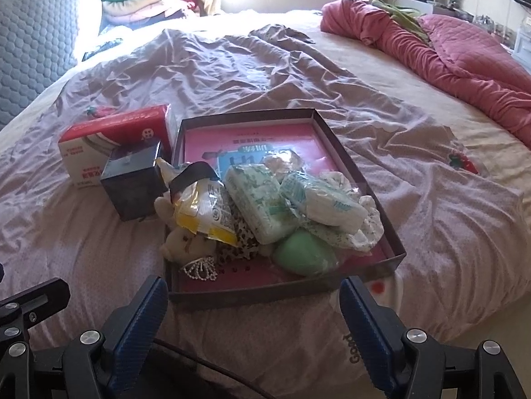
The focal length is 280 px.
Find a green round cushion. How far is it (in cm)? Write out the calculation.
Position in the image: (307, 255)
Opposite edges: (296, 274), (319, 239)
Apparent size = √((319 − 296)² + (274 − 239)²) = 42 px
Physical size ≈ 3.7 cm
Distance = focal length × physical size / apparent size = 280 × 3.7 / 42 = 24.7 cm
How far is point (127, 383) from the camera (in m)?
0.067
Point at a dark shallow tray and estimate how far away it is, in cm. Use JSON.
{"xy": [284, 294], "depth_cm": 24.2}
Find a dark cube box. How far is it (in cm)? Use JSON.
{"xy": [130, 180], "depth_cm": 30.3}
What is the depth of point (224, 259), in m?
0.260
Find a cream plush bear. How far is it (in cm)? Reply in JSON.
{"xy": [182, 244], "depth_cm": 23.7}
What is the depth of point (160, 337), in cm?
23.6
